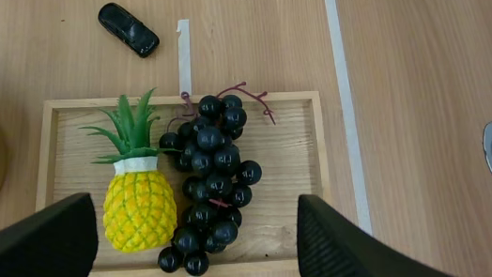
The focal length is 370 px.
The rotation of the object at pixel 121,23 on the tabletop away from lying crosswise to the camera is 37 deg.
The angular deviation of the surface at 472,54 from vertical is 90 deg.
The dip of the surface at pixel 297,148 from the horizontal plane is 0 deg.
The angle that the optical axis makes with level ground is 80 deg.
